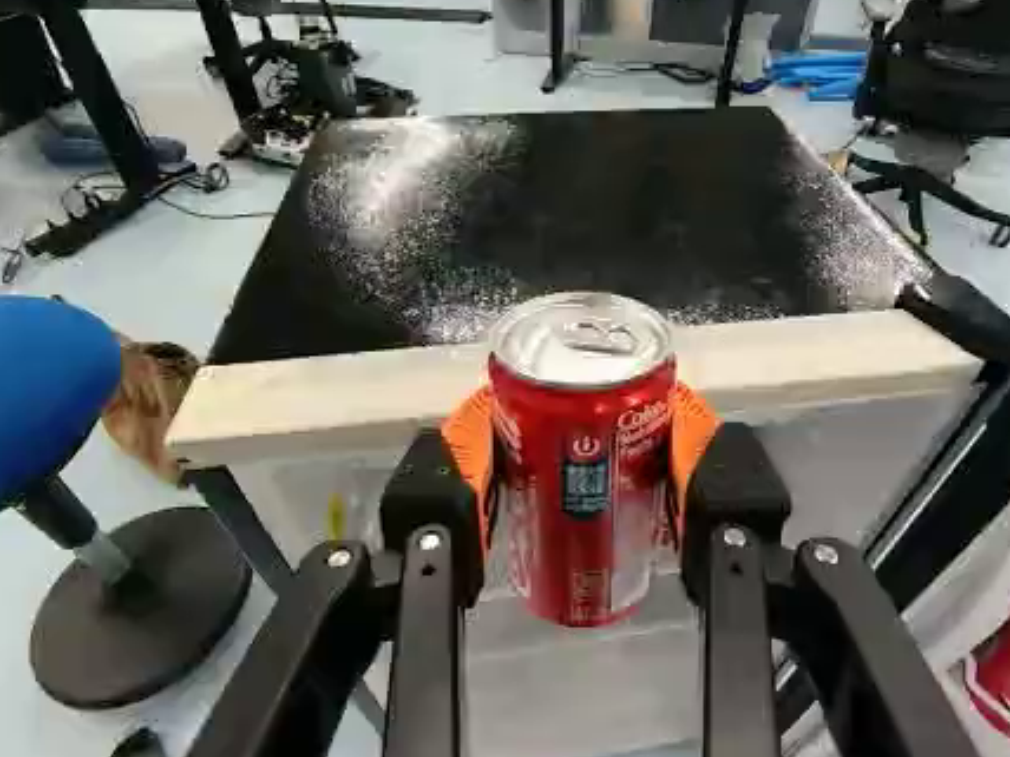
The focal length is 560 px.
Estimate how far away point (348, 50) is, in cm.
206.0
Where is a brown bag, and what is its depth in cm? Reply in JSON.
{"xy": [159, 369], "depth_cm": 95.8}
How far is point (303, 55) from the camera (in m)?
2.021
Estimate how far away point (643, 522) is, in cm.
18.7
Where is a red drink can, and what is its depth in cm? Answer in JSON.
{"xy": [584, 361], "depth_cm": 16.5}
